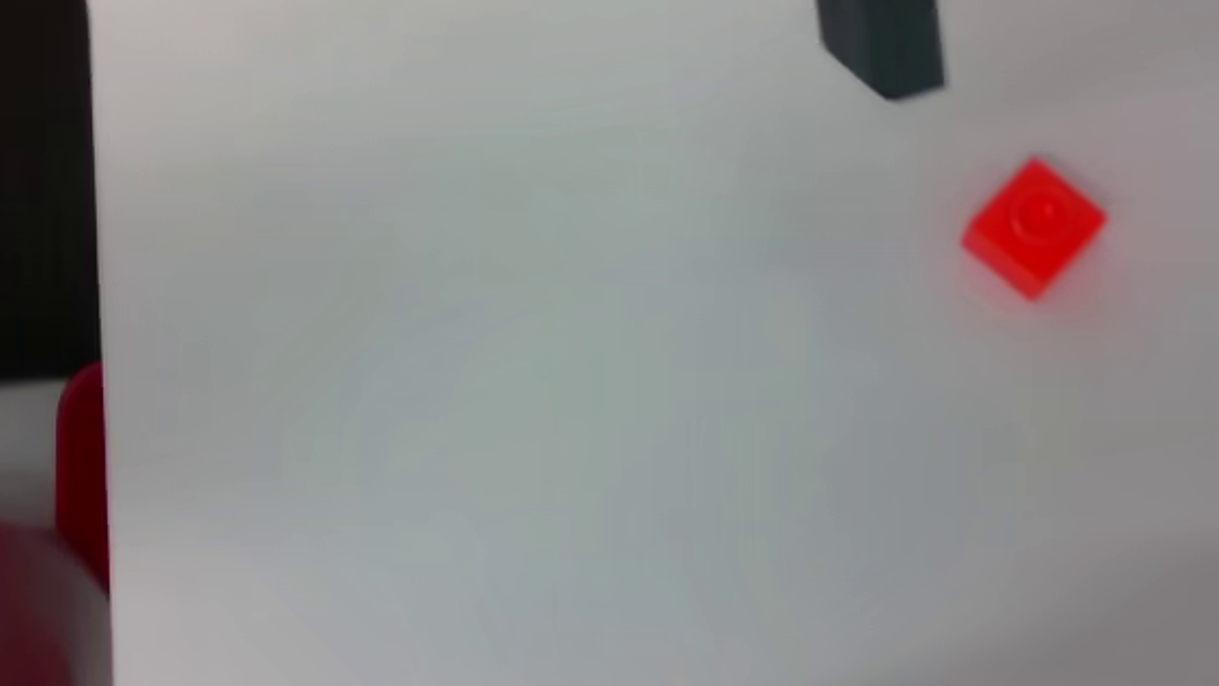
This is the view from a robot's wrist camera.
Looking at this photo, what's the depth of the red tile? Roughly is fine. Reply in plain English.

The photo places the red tile at a depth of 8 inches.

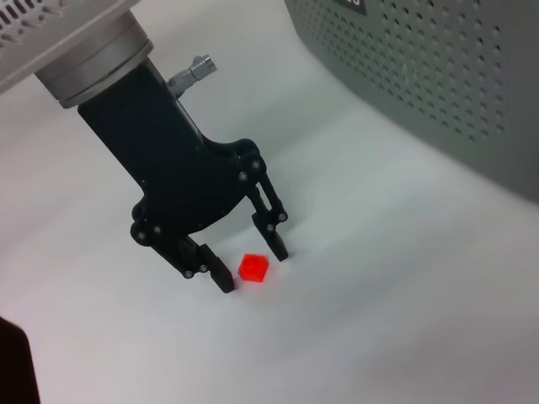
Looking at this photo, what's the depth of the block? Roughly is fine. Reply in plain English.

The photo places the block at a depth of 13 inches.

